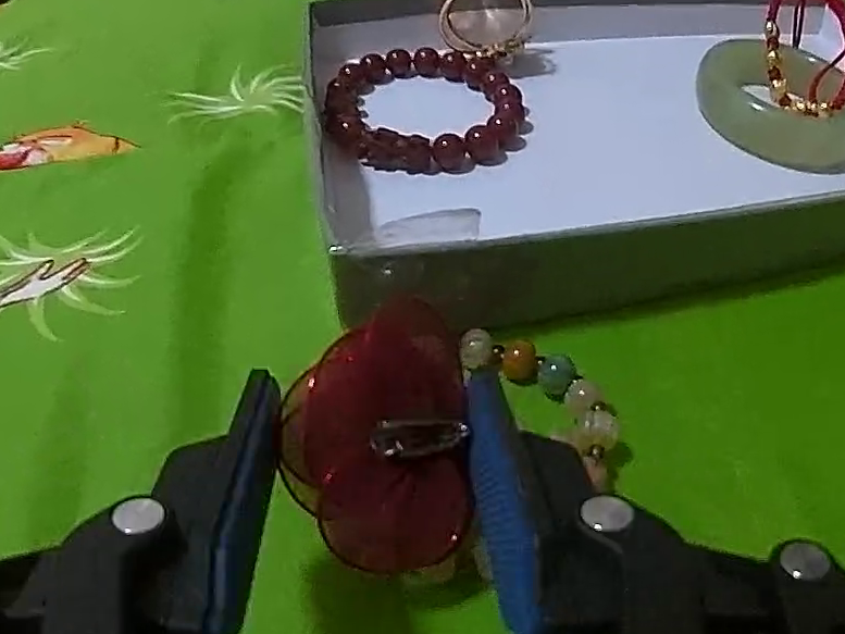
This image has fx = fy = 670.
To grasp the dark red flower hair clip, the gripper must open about 3.1 cm.
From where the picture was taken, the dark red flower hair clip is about 10.2 cm away.
